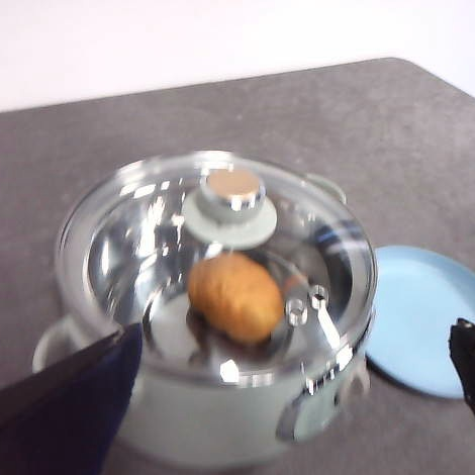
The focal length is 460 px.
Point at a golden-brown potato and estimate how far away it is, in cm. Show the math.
Position in the image: (235, 293)
Endpoints: (194, 267), (277, 322)
Size in pixels = sqrt((277 - 194)**2 + (322 - 267)**2) = 100 px
Actual size ~ 8.8 cm
Distance = focal length * actual size / size in pixels = 460 * 8.8 / 100 = 40.5 cm
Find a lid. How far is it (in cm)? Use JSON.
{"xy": [164, 214], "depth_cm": 41.5}
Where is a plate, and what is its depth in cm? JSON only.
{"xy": [426, 290], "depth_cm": 55.2}
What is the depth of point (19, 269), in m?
0.476
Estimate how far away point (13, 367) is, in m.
0.398
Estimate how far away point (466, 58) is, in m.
1.422
